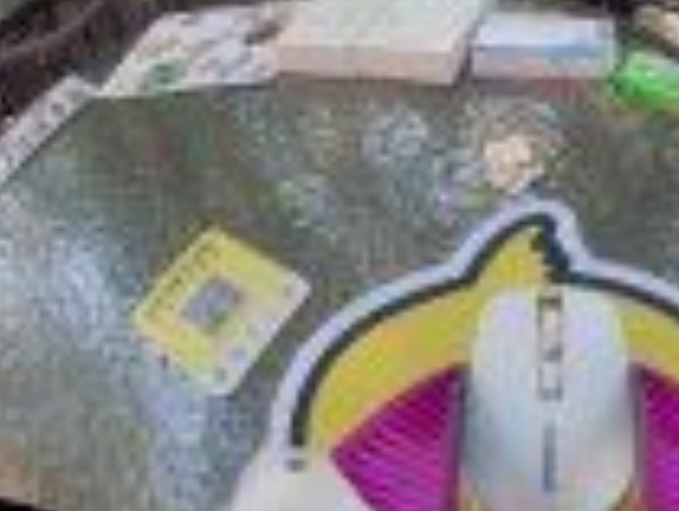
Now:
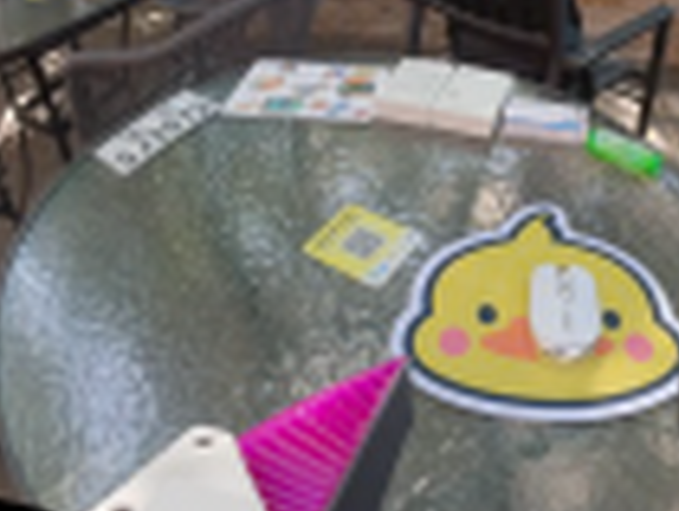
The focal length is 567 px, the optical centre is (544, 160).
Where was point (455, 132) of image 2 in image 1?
[400, 80]
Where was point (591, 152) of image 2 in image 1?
[621, 90]
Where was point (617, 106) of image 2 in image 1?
[663, 22]
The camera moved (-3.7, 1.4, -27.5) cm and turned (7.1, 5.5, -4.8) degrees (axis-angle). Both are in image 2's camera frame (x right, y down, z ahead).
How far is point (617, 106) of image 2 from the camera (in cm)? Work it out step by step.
Same point in image 1: (663, 22)
Lens distortion: small
Corrected for the turn = (663, 22) rotated by (-7.1, -5.5, 4.8) degrees = (613, 104)
Shift in x = 613 − 617 = -4 px, too small to triangulate
Depth by eye ≈ 233.1 cm
